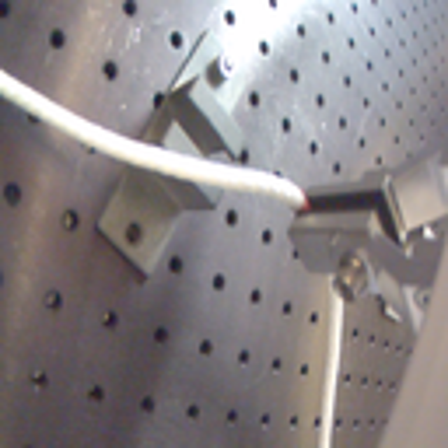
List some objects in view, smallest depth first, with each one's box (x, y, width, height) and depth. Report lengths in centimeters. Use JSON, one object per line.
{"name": "white rope", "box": [0, 70, 308, 140], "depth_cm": 12.1}
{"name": "gray metal bracket", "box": [98, 35, 147, 241], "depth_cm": 15.0}

